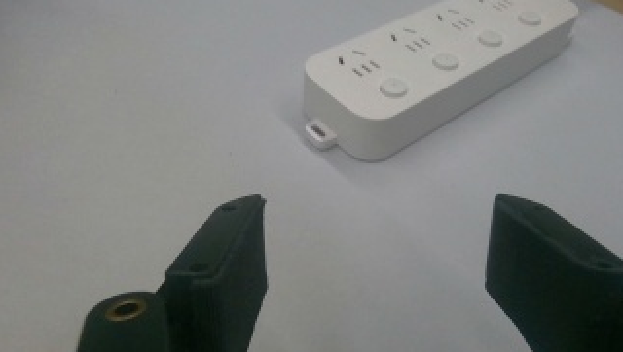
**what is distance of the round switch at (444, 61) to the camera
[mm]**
241 mm.

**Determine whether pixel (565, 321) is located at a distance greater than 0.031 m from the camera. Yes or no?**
Yes.

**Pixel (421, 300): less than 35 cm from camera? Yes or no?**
Yes.

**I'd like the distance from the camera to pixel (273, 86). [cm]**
27.9 cm.

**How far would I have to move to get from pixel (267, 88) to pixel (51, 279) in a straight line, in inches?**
6.3 in.

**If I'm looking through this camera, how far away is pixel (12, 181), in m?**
0.224 m.

